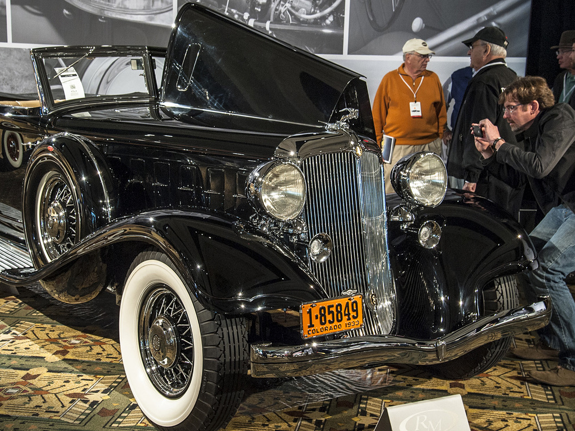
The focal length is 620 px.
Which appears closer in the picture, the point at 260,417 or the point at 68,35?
the point at 260,417

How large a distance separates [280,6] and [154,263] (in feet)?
16.7

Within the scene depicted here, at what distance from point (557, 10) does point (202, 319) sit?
6535 millimetres

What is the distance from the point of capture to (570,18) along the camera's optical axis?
7.13 meters

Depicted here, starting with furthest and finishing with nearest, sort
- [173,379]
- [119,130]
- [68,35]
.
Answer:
[68,35] → [119,130] → [173,379]

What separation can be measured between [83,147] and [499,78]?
2693 mm

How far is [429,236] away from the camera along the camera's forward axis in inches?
108

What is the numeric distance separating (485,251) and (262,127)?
3.73 ft

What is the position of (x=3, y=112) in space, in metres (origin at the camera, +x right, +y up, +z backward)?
(-1.82, 0.66, -3.93)

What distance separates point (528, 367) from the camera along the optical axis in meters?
3.24

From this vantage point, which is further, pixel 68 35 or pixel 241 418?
pixel 68 35

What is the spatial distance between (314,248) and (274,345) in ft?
1.66

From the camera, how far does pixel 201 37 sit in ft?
10.9

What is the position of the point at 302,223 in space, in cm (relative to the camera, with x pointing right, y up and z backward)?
(6, -3, -249)

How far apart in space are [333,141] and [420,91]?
113 inches

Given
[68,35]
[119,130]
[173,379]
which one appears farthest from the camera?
[68,35]

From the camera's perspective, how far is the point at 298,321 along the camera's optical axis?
2228 mm

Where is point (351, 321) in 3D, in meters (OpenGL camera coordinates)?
(0.24, -0.40, -2.37)

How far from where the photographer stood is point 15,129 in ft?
12.5

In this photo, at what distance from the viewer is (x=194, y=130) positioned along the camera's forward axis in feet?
9.42

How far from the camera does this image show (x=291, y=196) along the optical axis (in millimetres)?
2401

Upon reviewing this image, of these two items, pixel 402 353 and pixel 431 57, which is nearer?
pixel 402 353

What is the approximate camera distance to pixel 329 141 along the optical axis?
8.30 ft
